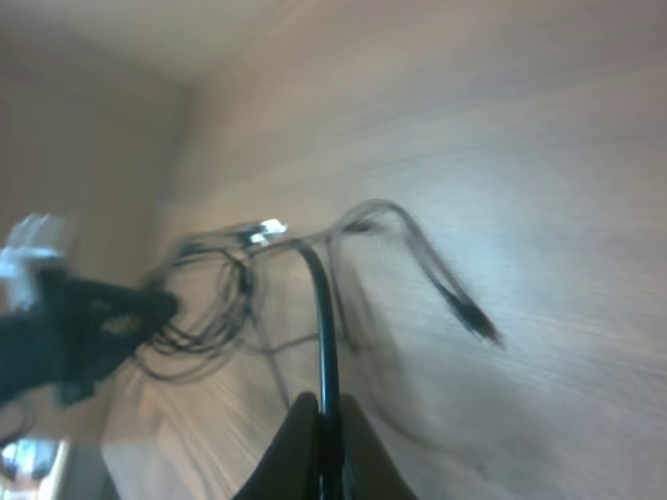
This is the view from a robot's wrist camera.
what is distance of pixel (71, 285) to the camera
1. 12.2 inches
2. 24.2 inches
1.
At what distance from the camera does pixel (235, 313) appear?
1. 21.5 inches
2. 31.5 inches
1.
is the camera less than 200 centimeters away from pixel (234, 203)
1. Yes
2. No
1.
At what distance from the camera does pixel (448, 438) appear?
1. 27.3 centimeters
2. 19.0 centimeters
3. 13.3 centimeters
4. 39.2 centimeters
1.
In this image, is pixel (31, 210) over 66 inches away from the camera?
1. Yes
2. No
2.
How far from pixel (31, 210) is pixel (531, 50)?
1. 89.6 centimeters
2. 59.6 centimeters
1.
